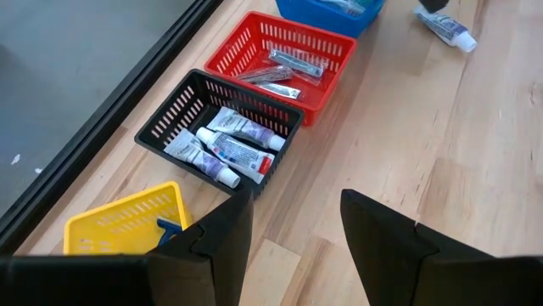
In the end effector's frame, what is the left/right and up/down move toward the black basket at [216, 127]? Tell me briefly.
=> You'd move 8.0 cm to the left and 2.7 cm down.
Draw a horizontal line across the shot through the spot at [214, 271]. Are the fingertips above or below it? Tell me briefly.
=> The fingertips appear above the spot at [214, 271] in the shot.
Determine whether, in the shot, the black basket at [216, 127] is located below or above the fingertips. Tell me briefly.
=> In the shot, the black basket at [216, 127] is above the fingertips.
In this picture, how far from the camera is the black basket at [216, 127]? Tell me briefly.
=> 33.2 cm, roughly.
